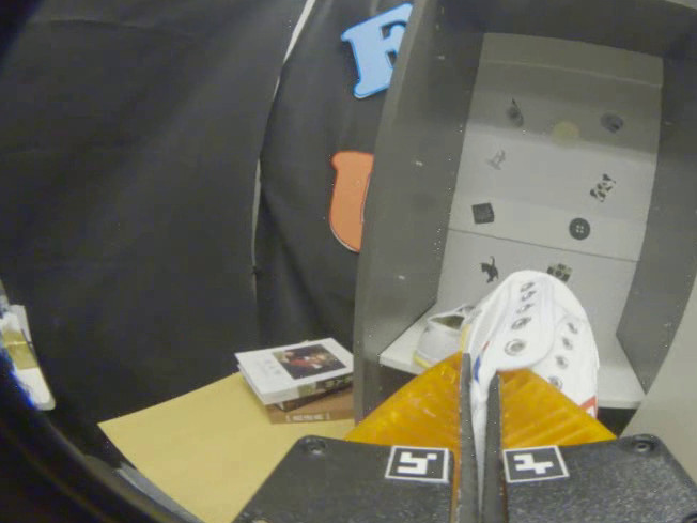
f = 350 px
(1) Which of these is closer to the viewer: the point at [226, 16] or the point at [458, 198]?
Solution: point at [458, 198]
(2) Camera-to-point at [663, 394] range (centimetres)? Leave out the unit.
Solution: 23.9
(3) whether the point at [671, 261] is farther from the viewer than the point at [238, 435]
Solution: no
(4) Which one's further back, the point at [460, 372] or the point at [387, 123]?
Solution: point at [387, 123]
